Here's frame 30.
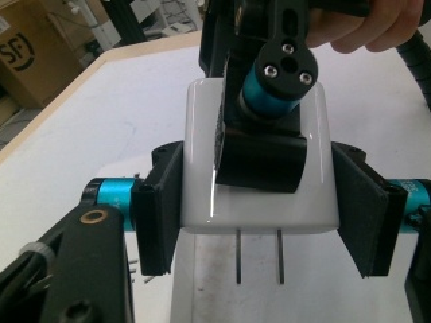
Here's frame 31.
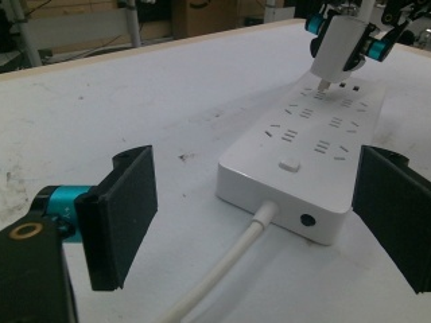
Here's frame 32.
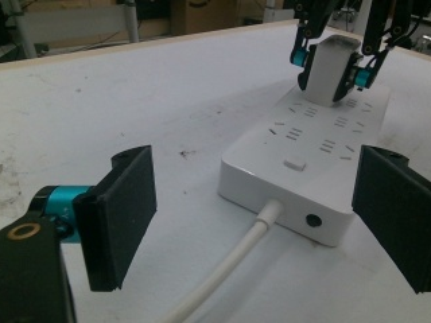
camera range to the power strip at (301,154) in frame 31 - 7.9 inches
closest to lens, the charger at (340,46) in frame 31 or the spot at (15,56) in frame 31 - the charger at (340,46) in frame 31
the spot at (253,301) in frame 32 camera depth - 5.7 inches
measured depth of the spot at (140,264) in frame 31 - 6.5 inches
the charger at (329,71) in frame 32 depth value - 9.4 inches
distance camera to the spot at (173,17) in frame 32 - 97.9 inches
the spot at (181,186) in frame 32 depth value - 8.1 inches
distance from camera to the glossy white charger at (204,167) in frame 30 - 3.3 inches
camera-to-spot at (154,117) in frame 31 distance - 11.5 inches
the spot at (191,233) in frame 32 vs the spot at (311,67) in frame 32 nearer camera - the spot at (191,233) in frame 32
